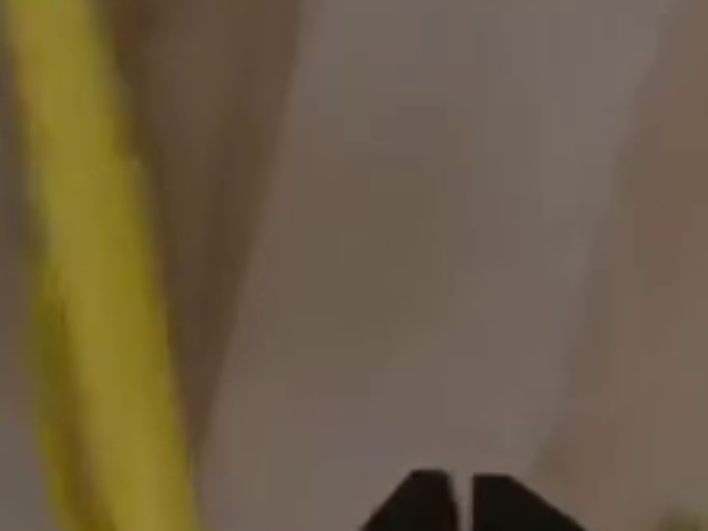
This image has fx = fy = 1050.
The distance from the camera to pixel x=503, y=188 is 14.1 cm.
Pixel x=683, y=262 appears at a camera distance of 15.1 cm.
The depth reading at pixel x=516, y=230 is 14.3 cm.
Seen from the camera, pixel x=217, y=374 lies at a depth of 13.8 cm.
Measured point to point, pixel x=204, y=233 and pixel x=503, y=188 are 4.0 cm apart.
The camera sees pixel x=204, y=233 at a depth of 13.3 cm.
